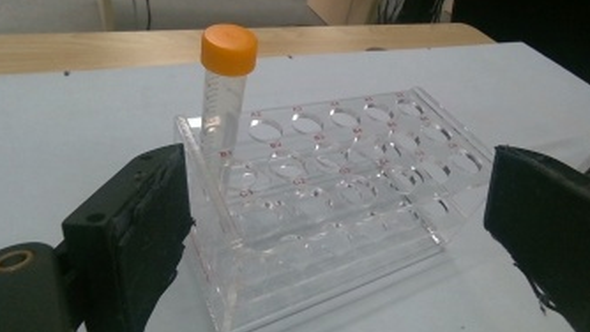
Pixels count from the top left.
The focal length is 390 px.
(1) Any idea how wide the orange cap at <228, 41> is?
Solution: 19 millimetres
